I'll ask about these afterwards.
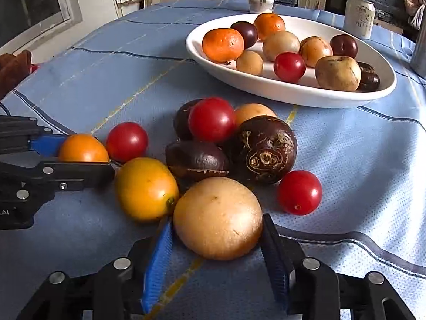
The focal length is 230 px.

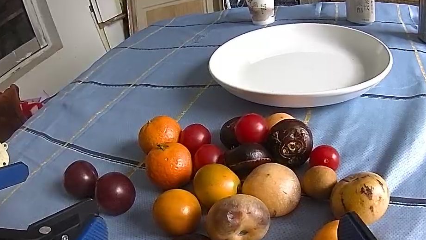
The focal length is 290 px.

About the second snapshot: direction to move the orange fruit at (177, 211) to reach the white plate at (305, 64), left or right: right
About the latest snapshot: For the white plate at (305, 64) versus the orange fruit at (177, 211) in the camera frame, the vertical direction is up.
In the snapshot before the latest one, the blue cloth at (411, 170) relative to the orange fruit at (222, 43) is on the right.
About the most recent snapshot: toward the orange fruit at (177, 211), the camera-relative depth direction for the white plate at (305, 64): closer
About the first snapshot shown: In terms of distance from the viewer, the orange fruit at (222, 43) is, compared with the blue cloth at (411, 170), farther.
